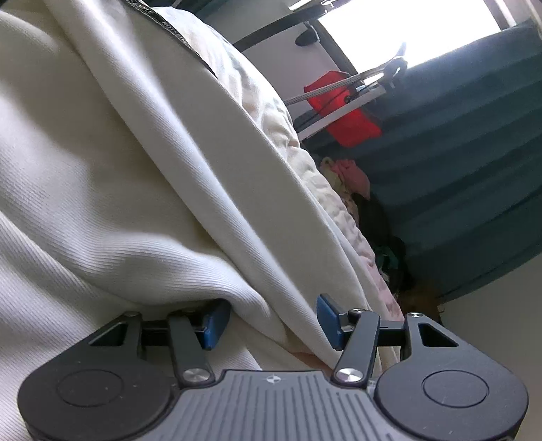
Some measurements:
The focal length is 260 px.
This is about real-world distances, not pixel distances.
[request] What's the straight distance from point (474, 139) over to point (267, 415)?
[reply] 1732 millimetres
[request] Compute the depth of point (421, 266) in camera coordinates.
[reply] 1533 millimetres
[request] What's the depth to point (457, 177)?
[reply] 1277 millimetres
[request] How far away from the viewer does point (267, 415) sit?
[reply] 45 millimetres
